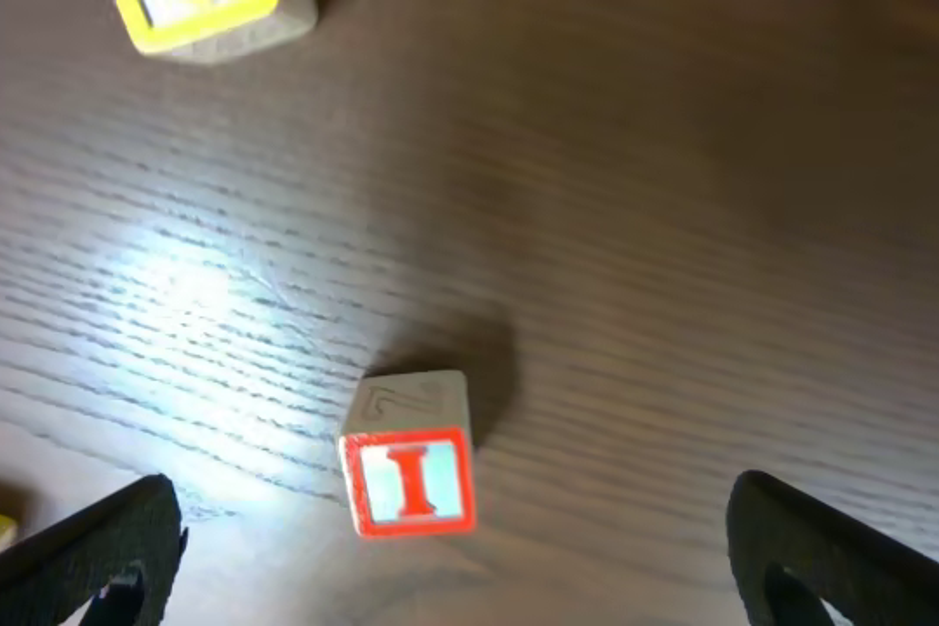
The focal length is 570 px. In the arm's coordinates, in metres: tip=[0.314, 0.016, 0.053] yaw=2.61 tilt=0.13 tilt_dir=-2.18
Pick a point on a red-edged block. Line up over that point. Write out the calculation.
Red-edged block: pixel (406, 468)
Going straight down, the gripper lands at: (443, 402)
Gap right in the image: about -0.008 m
Gap up in the image: about -0.014 m
Image right, in the arm's axes = (cos(yaw), sin(yaw)) = (cos(2.61), sin(2.61)) = (-0.862, 0.507)
Image up, in the arm's axes = (-sin(yaw), cos(yaw)) = (-0.507, -0.862)
Move = gap right * image right + gap up * image up = -0.008 * (-0.862, 0.507) + (-0.014) * (-0.507, -0.862) = (0.014, 0.008) m
New position = tip + move = (0.314, 0.016) + (0.014, 0.008) = (0.328, 0.024) m
Length of the move = sqrt(0.014^2 + 0.008^2) = 0.016 m
Lined up before the move (within 0.02 m)? 0.016 < 0.02, so yes
